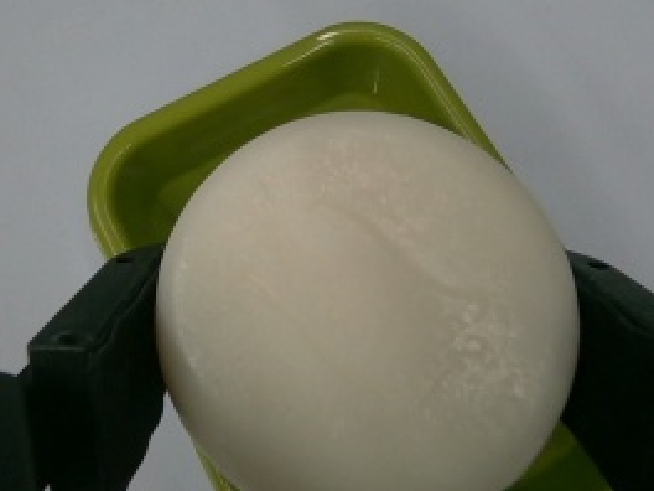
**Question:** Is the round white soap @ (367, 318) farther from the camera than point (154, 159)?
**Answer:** nope

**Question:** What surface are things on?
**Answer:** A plain, pale grey surface

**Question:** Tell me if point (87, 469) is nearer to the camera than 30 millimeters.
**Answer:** nope

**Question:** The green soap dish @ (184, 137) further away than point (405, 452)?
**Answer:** yep

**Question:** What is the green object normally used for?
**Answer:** It is a tray or dish, normally used for holding small items.

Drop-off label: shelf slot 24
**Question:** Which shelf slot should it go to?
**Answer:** It should go to shelf slot 24.

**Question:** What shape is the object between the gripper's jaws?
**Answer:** It is round, like a thick disc.

